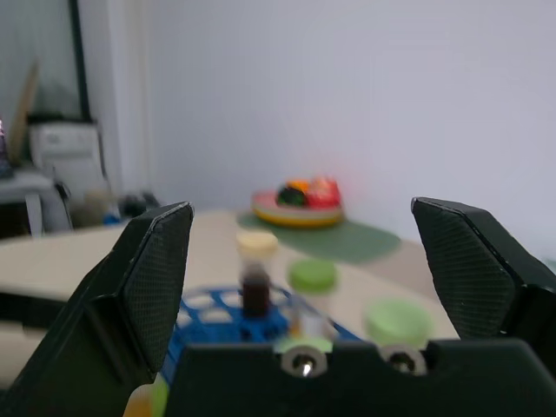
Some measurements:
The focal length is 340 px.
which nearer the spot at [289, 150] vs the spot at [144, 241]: spot at [144, 241]
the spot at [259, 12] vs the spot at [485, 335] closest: spot at [485, 335]
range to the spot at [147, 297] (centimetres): 7
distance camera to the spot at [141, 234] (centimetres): 7
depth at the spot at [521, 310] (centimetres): 6
